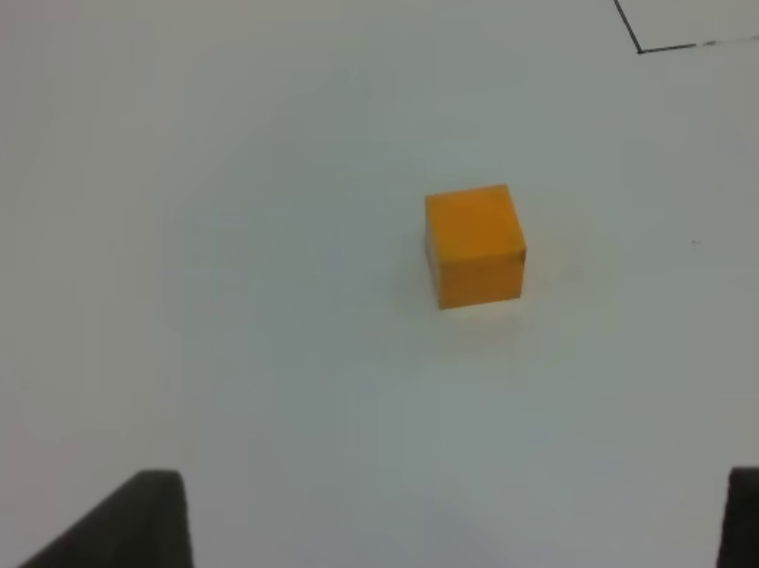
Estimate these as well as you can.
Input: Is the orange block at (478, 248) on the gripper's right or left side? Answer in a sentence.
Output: Relative to the end effector, the orange block at (478, 248) falls on the right.
